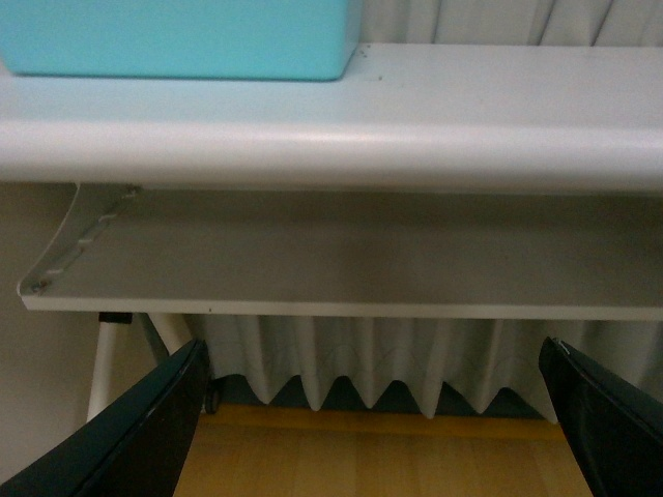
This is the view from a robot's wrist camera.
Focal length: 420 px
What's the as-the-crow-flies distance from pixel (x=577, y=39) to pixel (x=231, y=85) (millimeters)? It comes to 489 mm.
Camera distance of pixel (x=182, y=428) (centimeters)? Approximately 8.6 cm.
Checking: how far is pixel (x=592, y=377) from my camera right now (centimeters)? The depth is 8.2 cm.
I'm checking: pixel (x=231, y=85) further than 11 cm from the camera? Yes.
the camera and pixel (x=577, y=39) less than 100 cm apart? Yes.
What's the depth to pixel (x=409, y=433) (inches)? 33.3 in or so.
